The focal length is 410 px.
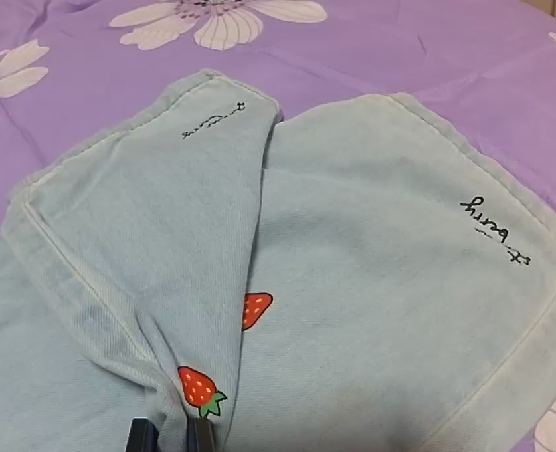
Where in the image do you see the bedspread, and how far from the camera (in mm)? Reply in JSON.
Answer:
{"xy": [112, 70], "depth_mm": 290}

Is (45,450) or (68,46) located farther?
(68,46)

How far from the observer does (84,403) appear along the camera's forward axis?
0.356ft

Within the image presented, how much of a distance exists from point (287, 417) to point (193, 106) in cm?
15.3

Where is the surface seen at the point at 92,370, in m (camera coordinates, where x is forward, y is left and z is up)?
(0.116, 0.059, -0.046)

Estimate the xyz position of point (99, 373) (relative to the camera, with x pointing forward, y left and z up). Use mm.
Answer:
(115, 56, -46)

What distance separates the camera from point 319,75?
0.239m

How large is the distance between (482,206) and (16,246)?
0.195 m

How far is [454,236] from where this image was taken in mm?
149

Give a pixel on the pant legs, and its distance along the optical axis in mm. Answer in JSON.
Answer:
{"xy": [378, 269], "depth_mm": 140}

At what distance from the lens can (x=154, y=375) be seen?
0.111 metres

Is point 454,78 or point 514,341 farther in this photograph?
point 454,78

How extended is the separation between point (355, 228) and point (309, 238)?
0.018 meters

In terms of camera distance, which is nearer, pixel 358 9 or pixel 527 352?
pixel 527 352

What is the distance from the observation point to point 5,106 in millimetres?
291

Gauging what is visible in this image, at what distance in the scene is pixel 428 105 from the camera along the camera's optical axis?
0.212 meters

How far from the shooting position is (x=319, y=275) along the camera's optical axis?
13.9 centimetres

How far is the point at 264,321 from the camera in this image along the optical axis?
0.420 ft

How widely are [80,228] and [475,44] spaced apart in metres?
0.308
